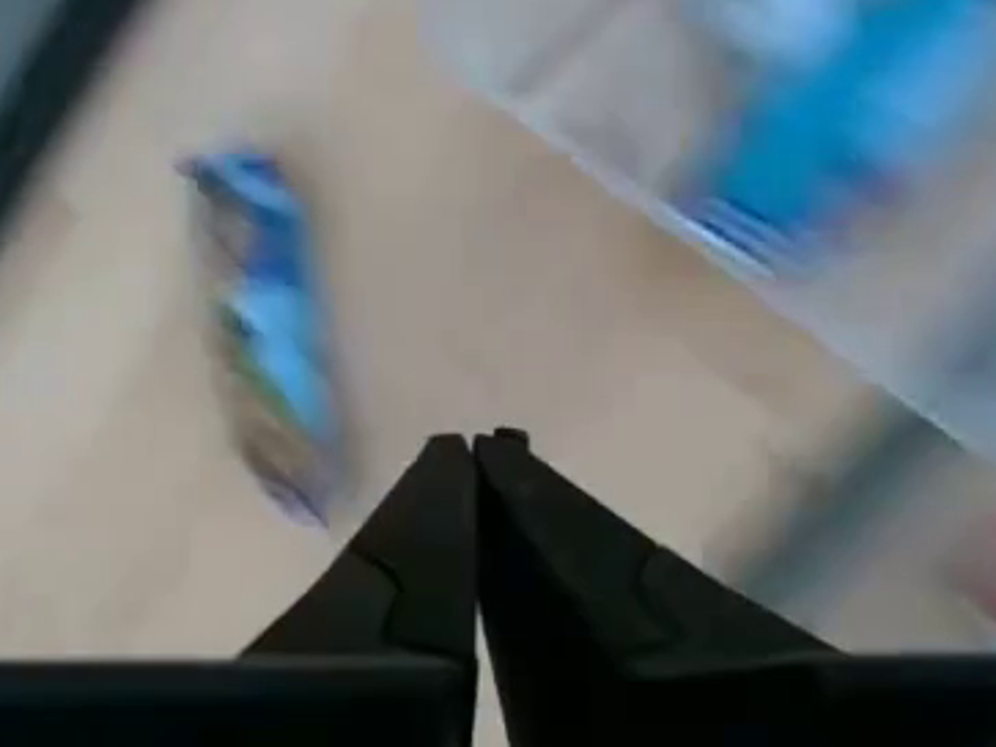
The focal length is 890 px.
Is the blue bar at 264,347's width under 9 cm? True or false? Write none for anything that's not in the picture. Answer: true
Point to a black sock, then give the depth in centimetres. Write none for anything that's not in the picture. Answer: none
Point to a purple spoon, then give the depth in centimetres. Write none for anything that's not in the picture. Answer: none
